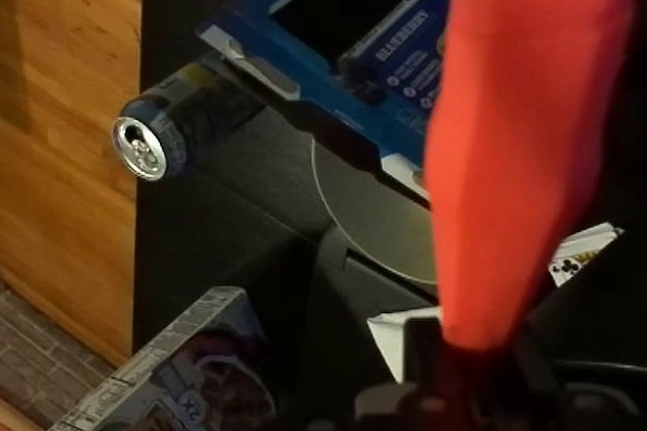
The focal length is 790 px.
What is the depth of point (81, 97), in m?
2.321
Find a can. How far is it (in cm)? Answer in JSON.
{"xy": [196, 107], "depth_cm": 64.6}
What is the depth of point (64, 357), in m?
3.613
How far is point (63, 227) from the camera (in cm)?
289.3
